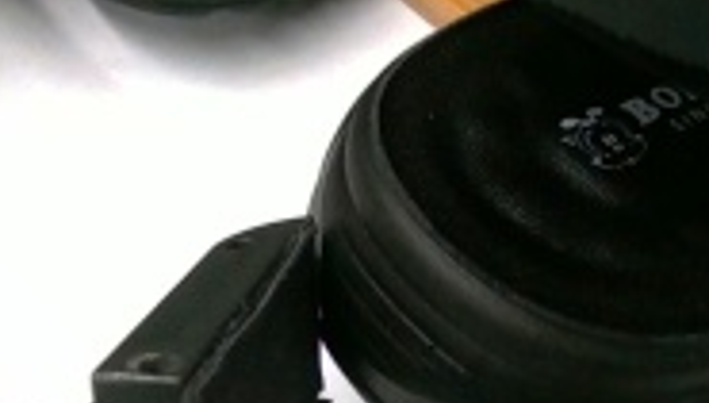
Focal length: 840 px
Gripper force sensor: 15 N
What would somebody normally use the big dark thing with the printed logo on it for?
It looks like a shoe or slipper, which is normally worn on the foot.
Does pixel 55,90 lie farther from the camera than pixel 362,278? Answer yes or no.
yes
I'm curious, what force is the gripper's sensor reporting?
The gripper's force sensor is reporting 15 N.
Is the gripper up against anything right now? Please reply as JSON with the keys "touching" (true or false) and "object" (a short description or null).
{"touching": true, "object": "outer side of the black rounded item with pale lettering"}
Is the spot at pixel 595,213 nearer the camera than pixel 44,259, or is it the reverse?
spot at pixel 595,213
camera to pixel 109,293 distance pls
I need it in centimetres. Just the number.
15.5
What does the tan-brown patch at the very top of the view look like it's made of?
It looks like it is made of wood.
